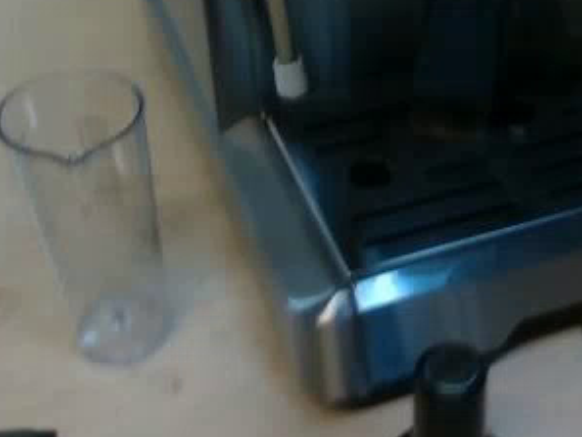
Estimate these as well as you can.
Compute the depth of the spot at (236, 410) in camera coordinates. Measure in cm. Around 47.0 centimeters.
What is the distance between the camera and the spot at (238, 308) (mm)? Around 510 millimeters.
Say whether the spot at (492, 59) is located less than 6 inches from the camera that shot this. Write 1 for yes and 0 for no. 0
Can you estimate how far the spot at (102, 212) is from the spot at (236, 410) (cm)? Around 9.6 centimeters.
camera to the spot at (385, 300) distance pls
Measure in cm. Around 43.3 centimeters.
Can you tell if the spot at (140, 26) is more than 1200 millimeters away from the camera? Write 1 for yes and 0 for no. 0
